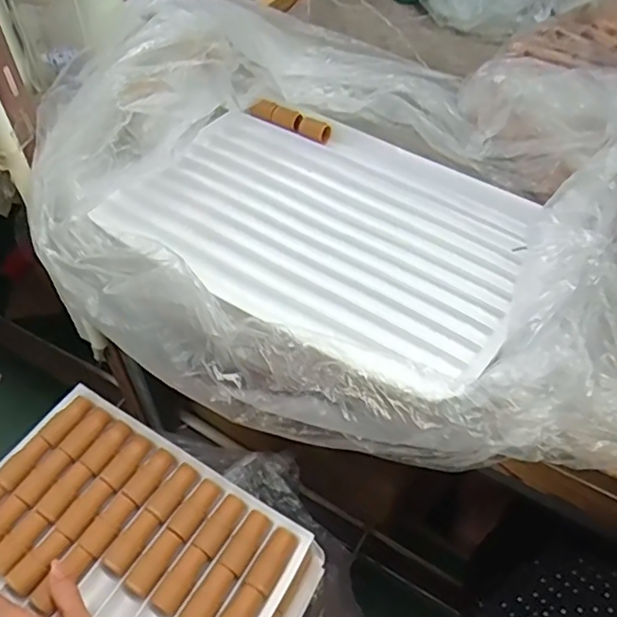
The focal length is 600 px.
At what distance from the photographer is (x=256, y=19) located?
72.5 cm

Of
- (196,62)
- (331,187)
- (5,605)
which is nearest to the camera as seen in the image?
(5,605)

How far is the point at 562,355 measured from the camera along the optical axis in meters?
0.479

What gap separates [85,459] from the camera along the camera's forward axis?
23.77 inches

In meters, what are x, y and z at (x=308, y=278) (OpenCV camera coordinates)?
(0.000, -0.028, 0.568)

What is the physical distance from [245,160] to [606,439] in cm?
48.8

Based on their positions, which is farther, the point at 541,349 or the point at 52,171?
the point at 52,171

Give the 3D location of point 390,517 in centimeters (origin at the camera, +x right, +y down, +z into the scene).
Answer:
(14.4, 36.8, 104.7)

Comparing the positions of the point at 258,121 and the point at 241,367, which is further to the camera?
the point at 258,121

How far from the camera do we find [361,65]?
75.2cm

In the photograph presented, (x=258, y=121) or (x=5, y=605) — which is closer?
(x=5, y=605)

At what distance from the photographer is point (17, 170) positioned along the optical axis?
606 mm

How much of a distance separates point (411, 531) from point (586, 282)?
67.2 centimetres

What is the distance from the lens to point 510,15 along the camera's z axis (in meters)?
0.939

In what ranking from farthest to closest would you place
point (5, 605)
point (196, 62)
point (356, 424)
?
point (196, 62), point (5, 605), point (356, 424)

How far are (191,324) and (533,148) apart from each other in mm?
436

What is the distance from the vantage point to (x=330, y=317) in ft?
1.719

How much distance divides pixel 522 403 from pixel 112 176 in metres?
0.399

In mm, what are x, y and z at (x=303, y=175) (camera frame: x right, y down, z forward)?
(-6, -157, 704)

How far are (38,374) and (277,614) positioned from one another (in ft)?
2.761

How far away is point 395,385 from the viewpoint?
452mm

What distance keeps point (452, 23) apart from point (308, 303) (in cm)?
66.1

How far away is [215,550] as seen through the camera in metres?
0.552
